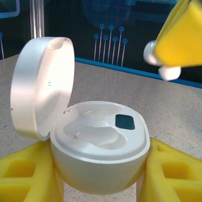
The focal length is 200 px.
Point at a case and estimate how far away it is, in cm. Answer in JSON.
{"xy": [98, 148], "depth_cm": 6.6}
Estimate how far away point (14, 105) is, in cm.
6.1
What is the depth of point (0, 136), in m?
0.349
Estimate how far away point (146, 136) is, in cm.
7.9
